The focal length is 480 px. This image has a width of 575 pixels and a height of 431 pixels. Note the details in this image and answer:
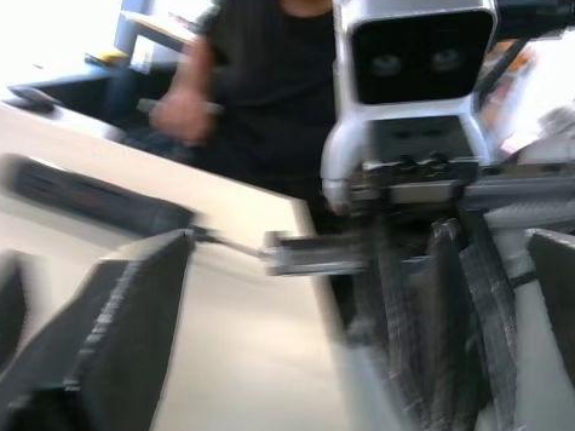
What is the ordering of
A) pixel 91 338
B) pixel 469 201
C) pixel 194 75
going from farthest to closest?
pixel 194 75 → pixel 469 201 → pixel 91 338

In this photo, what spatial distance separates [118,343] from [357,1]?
106mm

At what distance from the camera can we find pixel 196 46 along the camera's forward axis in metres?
0.968

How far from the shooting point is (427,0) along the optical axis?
12.4 centimetres

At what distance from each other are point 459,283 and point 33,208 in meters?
0.385

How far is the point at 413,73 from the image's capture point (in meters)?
0.142

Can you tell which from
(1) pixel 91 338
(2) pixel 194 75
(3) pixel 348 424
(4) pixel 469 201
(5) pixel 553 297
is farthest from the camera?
(2) pixel 194 75

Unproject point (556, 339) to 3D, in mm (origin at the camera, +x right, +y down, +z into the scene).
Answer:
(51, 24, 86)

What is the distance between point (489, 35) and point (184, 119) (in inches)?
34.02

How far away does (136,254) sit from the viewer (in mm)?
82

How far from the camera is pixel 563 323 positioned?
0.084 m

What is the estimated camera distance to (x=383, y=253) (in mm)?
147

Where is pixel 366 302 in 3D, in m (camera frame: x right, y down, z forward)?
(0.023, 0.026, 0.141)

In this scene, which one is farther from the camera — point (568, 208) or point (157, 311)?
point (568, 208)

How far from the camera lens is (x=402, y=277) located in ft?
0.462

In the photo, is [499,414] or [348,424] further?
[348,424]

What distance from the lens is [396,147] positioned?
0.501 feet

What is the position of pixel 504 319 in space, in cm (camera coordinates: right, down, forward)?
(5.3, 2.5, 11.2)

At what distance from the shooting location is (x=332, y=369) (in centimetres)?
37.3

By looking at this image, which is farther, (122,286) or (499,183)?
(499,183)

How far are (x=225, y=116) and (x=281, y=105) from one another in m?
0.114
